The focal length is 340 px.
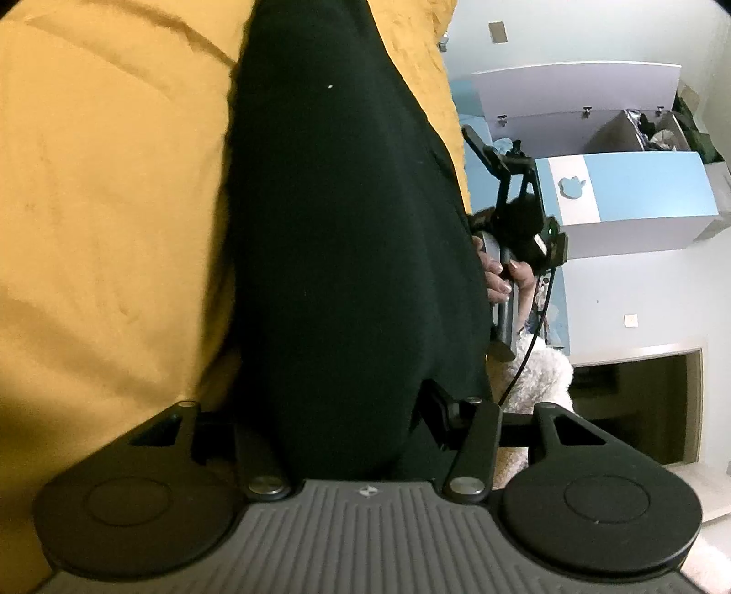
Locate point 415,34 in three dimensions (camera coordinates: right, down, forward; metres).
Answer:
(0.120, -0.672, 0.653)

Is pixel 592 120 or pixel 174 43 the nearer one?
pixel 174 43

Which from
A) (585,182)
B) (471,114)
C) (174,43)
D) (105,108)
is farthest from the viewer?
(471,114)

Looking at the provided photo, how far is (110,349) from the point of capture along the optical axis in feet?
0.277

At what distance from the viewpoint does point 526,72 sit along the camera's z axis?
4.507ft

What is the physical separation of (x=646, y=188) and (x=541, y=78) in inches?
31.77

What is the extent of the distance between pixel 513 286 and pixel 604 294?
1862 mm

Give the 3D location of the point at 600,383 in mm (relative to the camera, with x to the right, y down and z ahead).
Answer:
(2129, 725, 2552)

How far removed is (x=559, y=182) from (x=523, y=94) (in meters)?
0.575

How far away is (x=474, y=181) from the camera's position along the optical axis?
1.698 meters

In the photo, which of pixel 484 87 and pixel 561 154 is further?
pixel 561 154

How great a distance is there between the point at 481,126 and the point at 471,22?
68.5 centimetres

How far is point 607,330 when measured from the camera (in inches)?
66.55

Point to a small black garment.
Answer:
(338, 238)

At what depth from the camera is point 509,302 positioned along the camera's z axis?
370 mm

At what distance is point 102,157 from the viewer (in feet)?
0.247

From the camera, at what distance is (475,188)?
168.6 cm

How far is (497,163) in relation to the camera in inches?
12.42

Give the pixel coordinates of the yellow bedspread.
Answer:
(100, 192)
